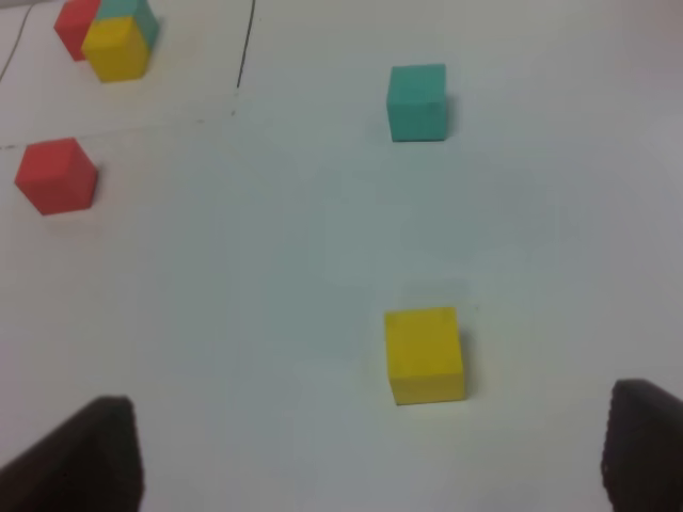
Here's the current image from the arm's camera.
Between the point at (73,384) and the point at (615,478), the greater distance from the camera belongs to the point at (73,384).
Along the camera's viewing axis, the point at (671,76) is 50 centimetres out.
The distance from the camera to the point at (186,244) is 48 centimetres.
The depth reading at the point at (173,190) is 51 centimetres.
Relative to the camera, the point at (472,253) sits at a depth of 43 centimetres.
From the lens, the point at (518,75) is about 53 centimetres away.
